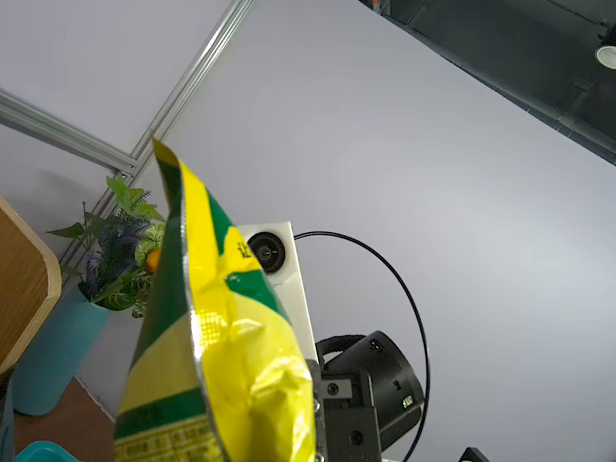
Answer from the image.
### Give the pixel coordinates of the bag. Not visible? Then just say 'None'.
x=206, y=403

